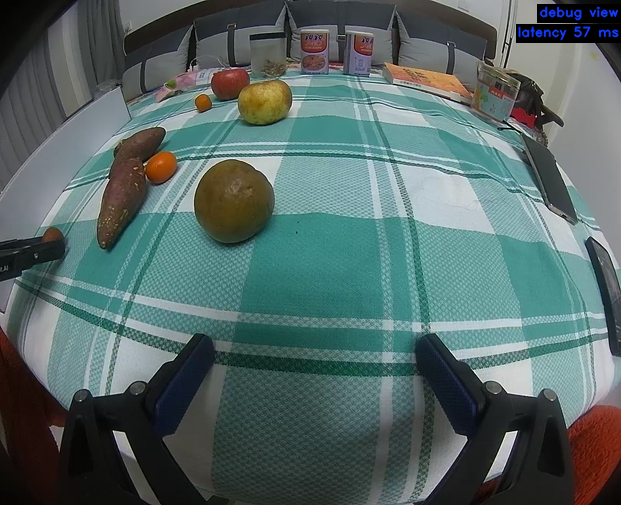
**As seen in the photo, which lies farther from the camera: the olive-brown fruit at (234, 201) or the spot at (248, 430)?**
The olive-brown fruit at (234, 201)

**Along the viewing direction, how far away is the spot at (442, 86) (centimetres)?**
About 37.3 centimetres

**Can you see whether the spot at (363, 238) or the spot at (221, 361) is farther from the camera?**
The spot at (363, 238)

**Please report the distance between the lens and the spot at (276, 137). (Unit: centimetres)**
About 22.2 centimetres

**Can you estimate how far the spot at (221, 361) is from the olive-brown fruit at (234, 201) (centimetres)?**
About 8.1 centimetres

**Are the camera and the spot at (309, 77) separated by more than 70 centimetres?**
Nope

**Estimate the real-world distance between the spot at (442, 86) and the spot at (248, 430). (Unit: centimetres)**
About 65.4 centimetres

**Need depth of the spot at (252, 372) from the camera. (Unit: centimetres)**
About 10.2 centimetres

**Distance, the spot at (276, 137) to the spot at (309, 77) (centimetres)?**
About 32.8 centimetres

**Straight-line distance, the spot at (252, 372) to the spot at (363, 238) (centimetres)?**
About 10.0 centimetres

